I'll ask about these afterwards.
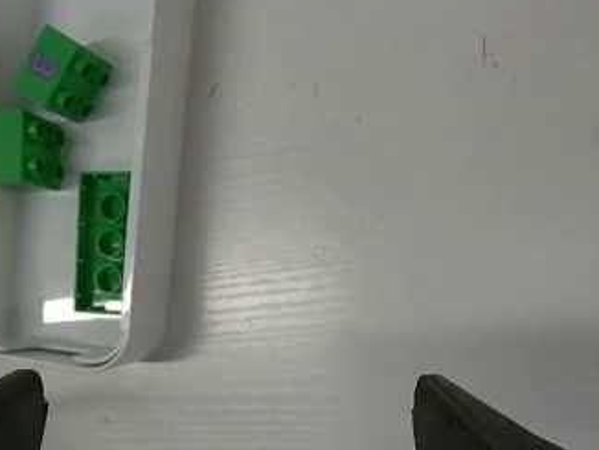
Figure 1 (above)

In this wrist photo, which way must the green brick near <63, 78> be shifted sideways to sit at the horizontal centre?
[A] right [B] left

[A]

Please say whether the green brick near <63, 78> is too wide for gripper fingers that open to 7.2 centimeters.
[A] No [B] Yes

[A]

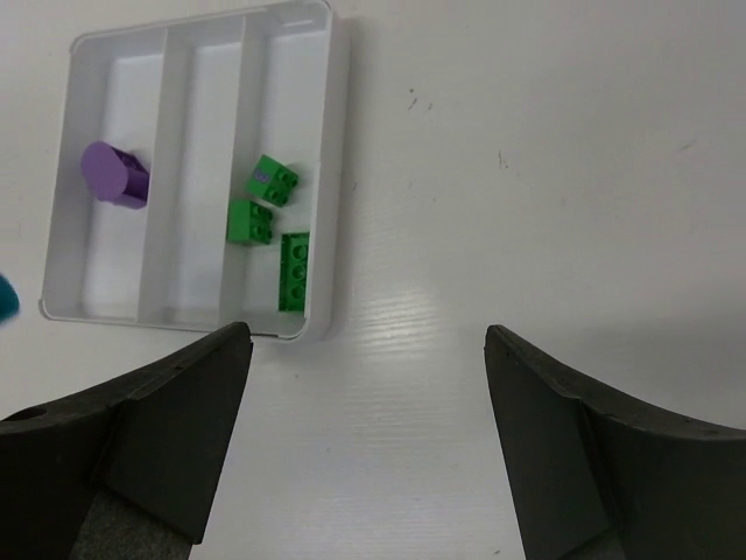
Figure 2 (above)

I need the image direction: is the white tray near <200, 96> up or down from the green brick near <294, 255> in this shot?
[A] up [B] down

[A]

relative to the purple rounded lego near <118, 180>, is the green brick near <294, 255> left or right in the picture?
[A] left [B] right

[B]

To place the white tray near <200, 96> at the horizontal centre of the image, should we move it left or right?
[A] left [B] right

[B]

